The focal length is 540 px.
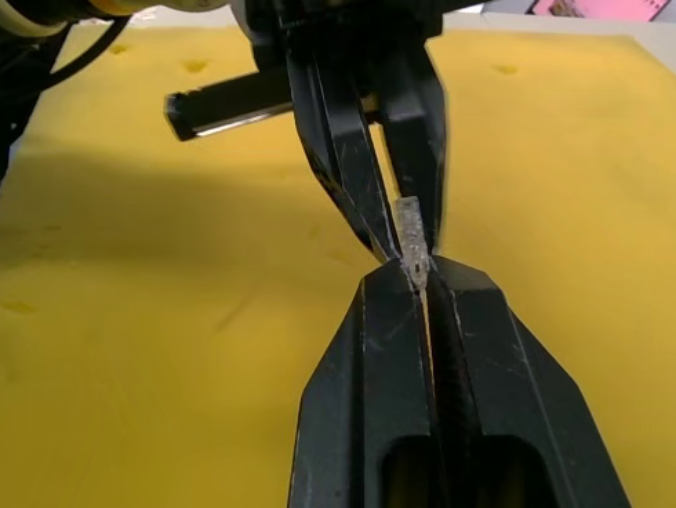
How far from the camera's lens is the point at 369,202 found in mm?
123

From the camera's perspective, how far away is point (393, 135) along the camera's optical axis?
132 millimetres

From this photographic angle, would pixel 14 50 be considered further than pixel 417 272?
Yes

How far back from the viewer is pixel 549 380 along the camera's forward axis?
0.215ft

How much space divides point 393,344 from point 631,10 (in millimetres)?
1083

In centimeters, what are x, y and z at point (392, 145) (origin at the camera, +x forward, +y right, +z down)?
(13.2, 1.4, -2.7)

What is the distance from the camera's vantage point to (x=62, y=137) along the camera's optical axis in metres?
0.32

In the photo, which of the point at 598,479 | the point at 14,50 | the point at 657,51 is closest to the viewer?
the point at 598,479

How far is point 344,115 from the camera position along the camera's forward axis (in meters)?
0.13

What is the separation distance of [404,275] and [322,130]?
6.1 cm

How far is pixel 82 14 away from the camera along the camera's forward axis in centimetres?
23.4

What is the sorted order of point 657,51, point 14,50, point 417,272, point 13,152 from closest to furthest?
point 417,272 → point 14,50 → point 13,152 → point 657,51

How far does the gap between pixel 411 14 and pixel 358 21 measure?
1.5 centimetres

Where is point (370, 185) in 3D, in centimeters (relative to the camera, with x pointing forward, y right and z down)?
(12.4, 0.8, -1.6)

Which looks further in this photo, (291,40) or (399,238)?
(291,40)

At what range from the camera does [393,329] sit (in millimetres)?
72

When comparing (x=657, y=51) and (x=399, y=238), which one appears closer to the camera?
(x=399, y=238)

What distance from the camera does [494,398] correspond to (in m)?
0.06

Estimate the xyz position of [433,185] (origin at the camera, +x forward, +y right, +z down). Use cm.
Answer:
(13.0, 2.3, -1.6)

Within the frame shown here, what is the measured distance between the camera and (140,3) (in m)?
0.23

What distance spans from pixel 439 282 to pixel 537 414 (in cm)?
2.8

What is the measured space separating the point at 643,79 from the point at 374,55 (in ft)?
1.47
